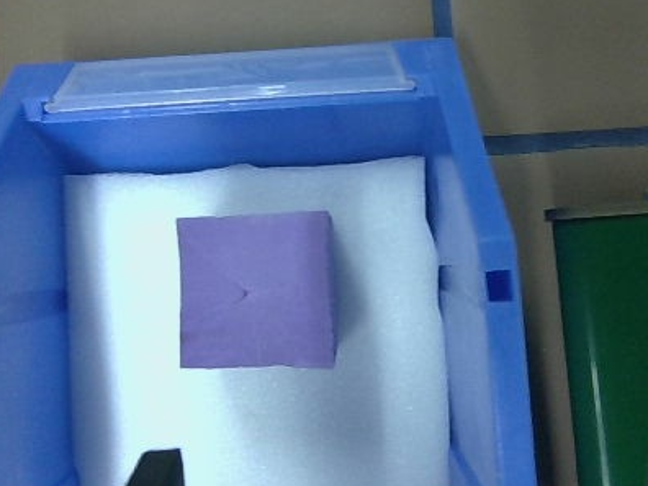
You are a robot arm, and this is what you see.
4.2 centimetres: is the purple block wider than that? (Y/N)
=> Y
Tell me which of the white foam insert and the purple block is more distant from the lens. Use a full sentence.
=> Of the white foam insert and the purple block, the camera is farther from the white foam insert.
Between the white foam insert at (316, 468) and the purple block at (257, 298), what's the distance? Roughly is fine. Use a full sentence.
=> The purple block at (257, 298) lies at a distance from the white foam insert at (316, 468) of about 10 centimetres.
